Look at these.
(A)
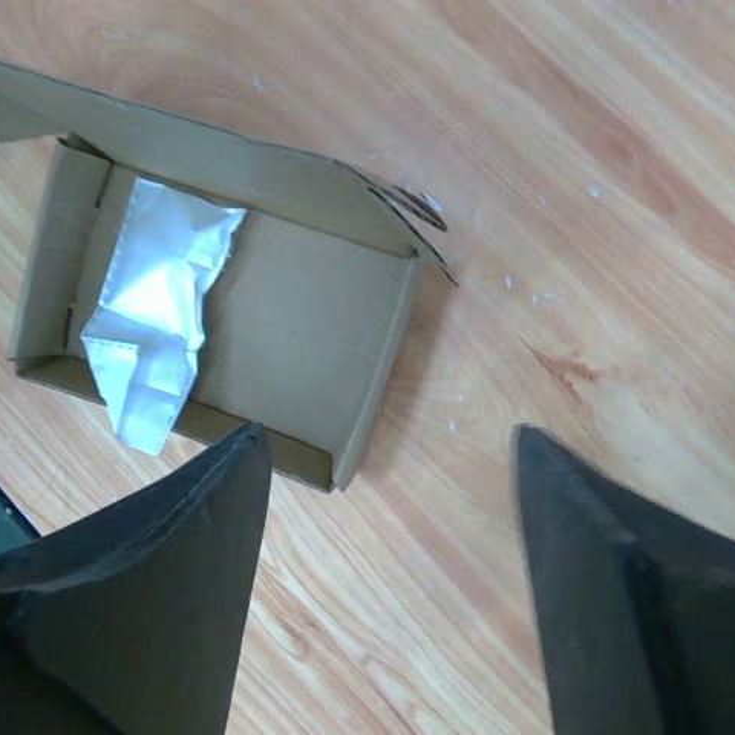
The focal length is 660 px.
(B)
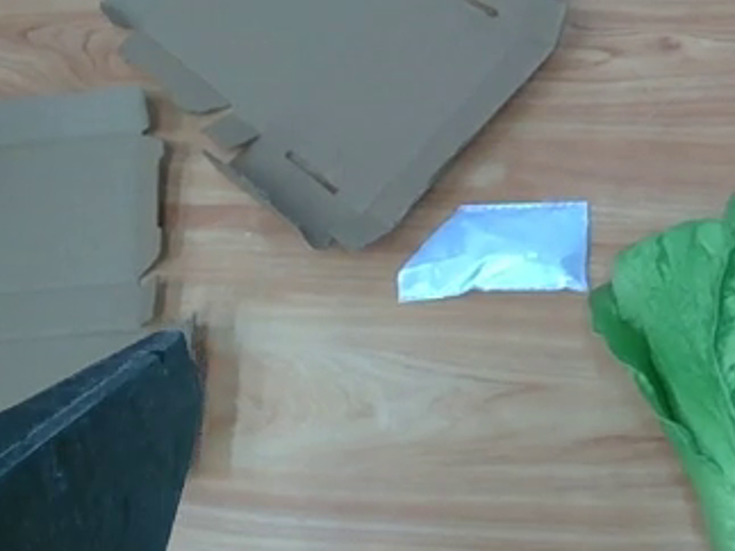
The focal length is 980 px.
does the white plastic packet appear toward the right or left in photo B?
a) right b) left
a)
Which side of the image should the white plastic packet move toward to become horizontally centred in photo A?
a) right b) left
a)
